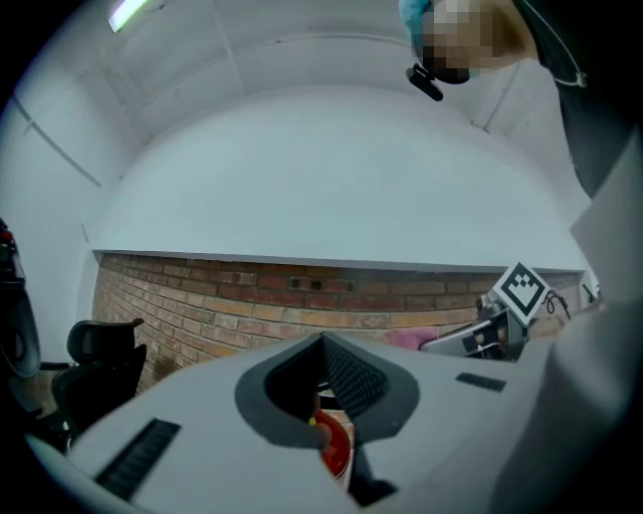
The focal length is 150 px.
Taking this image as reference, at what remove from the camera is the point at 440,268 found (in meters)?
0.427

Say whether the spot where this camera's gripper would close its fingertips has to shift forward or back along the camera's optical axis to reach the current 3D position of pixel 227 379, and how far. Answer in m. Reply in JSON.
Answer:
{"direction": "back", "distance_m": 0.061}

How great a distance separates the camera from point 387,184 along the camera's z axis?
474mm

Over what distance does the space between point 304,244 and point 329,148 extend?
17.46 inches

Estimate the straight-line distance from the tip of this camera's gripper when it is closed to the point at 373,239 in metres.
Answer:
0.358

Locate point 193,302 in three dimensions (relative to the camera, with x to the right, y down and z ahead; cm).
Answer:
(-56.3, 19.8, 54.3)

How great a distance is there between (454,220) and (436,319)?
0.366m

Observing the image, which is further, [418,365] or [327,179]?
[327,179]

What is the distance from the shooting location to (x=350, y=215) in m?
0.449

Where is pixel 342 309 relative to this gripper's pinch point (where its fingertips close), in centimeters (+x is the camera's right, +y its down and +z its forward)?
(6.5, 12.5, 39.6)

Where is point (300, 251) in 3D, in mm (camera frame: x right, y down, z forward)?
(-57, -18, 426)

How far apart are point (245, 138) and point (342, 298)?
0.948 m

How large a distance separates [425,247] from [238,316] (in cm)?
68.4

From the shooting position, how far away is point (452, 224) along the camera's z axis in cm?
42.0

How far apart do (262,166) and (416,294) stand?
0.789m

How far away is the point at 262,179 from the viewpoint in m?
0.528

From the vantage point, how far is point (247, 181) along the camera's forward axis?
53.4 centimetres

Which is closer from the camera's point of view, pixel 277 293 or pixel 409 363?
pixel 409 363

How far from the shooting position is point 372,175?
490 mm

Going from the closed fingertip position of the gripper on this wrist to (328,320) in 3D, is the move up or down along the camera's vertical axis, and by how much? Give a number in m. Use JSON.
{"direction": "down", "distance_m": 0.161}

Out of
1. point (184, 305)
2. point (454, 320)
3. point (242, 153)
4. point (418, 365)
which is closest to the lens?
point (418, 365)

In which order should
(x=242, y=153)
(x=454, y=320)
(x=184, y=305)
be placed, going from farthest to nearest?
(x=242, y=153) → (x=184, y=305) → (x=454, y=320)

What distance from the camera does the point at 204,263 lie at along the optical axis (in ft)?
1.963

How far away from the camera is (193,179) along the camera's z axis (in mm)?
592

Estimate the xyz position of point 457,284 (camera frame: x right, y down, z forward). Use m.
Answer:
(0.560, 0.110, 0.498)

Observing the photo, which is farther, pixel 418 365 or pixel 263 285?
pixel 263 285

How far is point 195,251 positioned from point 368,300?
2.095ft
